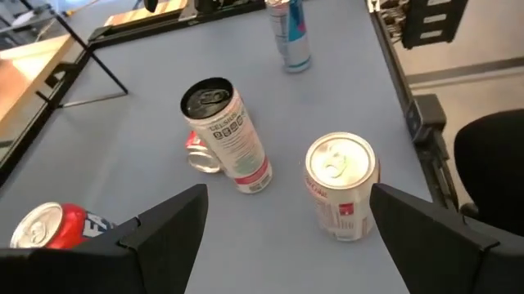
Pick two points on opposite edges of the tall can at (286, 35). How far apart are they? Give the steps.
Real size ≈ 5.2 cm
Opposite edges: (275, 37), (307, 32)
Size in pixels = √((307 - 275)² + (37 - 32)²) = 32 px
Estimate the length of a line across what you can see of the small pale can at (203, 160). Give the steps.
Real size ≈ 5.8 cm
Opposite edges: (186, 141), (214, 172)
Size in pixels = √((214 - 186)² + (172 - 141)²) = 42 px
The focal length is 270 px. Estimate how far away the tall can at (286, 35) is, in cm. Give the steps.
Distance = focal length · real size / size in pixels = 270 · 5.2 / 32 = 43.9 cm
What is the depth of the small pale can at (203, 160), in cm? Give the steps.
Distance = focal length · real size / size in pixels = 270 · 5.8 / 42 = 37.3 cm
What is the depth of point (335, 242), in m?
0.290
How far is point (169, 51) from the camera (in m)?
0.651
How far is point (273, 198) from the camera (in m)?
0.342
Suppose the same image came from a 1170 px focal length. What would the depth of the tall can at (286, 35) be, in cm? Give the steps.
Distance = focal length · real size / size in pixels = 1170 · 5.2 / 32 = 190.1 cm
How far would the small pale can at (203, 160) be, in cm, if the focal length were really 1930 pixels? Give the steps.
Distance = focal length · real size / size in pixels = 1930 · 5.8 / 42 = 266.5 cm
